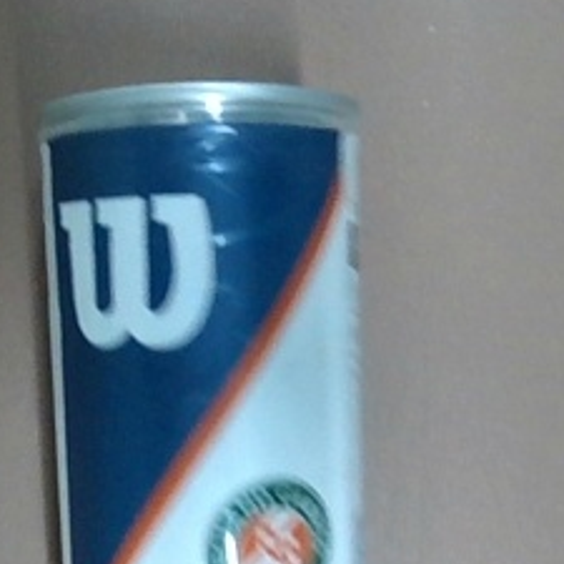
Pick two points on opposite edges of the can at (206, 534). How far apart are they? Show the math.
Real size ≈ 6.4 cm
Endpoints: (60, 536), (356, 532)
Size in pixels = √((356 - 60)² + (536 - 532)²) = 296 px
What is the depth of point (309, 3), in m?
0.241
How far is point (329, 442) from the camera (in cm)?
20.4
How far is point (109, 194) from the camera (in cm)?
18.9
